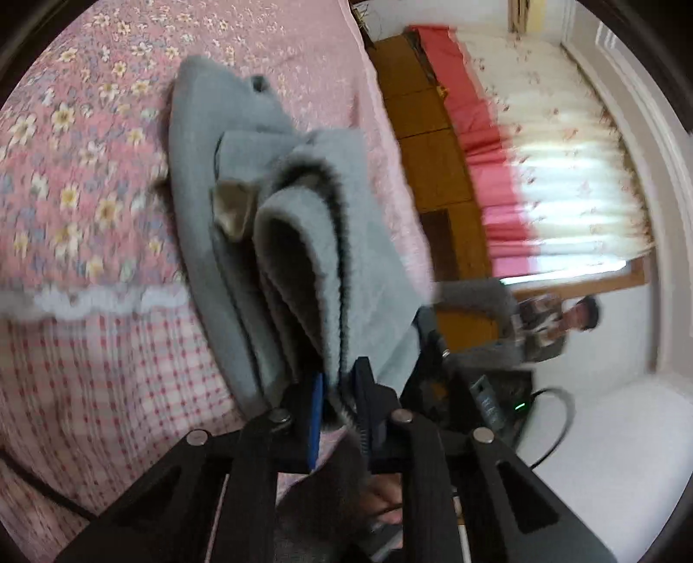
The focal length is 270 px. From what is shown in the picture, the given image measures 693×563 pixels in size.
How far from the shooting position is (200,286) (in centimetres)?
12.8

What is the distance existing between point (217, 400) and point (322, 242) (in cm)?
10.6

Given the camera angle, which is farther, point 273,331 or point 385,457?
point 273,331

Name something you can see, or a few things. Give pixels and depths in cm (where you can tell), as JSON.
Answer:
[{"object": "pink flowered bedspread", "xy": [87, 130]}, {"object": "grey pants", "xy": [277, 182], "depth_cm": 11.2}, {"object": "person", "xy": [546, 321]}]

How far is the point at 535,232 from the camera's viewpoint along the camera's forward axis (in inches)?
65.84

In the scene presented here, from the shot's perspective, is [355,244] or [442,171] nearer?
[355,244]

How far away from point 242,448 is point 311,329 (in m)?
0.062

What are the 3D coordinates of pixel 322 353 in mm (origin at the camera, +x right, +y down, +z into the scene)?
(-7, 27, 118)

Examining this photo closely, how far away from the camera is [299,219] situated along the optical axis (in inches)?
3.73

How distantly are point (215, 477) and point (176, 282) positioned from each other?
99 mm

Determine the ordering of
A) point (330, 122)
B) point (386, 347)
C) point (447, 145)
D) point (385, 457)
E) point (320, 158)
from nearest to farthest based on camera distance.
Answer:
point (385, 457)
point (320, 158)
point (386, 347)
point (330, 122)
point (447, 145)

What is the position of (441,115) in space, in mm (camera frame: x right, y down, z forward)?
(754, -1297, 1518)

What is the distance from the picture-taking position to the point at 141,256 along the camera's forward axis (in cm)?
10.1

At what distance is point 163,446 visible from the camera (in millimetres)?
92

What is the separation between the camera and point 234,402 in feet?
0.461

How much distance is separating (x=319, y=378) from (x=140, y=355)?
8.5 centimetres

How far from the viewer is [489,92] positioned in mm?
1457

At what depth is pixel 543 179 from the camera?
152.6 centimetres
